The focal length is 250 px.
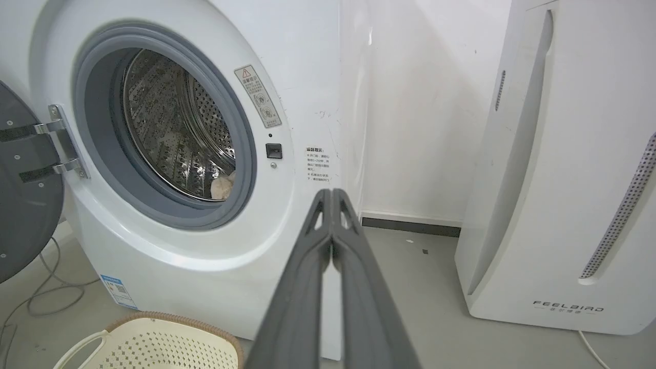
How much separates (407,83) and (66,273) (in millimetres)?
1259

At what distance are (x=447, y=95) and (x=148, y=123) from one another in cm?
82.3

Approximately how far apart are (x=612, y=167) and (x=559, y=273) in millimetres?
239

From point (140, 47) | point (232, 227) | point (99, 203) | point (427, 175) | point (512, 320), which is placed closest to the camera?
point (140, 47)

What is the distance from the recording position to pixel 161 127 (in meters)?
0.692

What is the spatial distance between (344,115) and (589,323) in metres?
0.745

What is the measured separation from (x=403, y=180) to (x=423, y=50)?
39.8cm

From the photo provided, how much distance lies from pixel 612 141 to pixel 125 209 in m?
0.856

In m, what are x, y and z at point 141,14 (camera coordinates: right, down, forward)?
(-0.243, -0.218, 0.314)

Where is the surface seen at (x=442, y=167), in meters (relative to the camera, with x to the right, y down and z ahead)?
(0.370, -0.048, 0.816)

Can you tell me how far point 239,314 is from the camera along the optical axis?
52.4cm

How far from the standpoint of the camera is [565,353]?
0.531m

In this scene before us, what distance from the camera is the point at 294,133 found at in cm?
31.6

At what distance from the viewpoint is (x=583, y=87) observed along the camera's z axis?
0.351m

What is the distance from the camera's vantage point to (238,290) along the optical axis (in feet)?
1.591

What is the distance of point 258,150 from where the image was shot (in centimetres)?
36.2

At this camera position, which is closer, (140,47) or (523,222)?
(140,47)

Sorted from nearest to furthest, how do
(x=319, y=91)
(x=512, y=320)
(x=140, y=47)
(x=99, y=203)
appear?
(x=319, y=91) < (x=140, y=47) < (x=99, y=203) < (x=512, y=320)

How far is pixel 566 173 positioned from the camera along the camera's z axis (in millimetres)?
405

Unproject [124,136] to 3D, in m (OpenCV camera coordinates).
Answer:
(-0.414, -0.094, 0.500)

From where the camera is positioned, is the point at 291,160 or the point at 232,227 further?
the point at 232,227

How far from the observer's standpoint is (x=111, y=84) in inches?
17.07
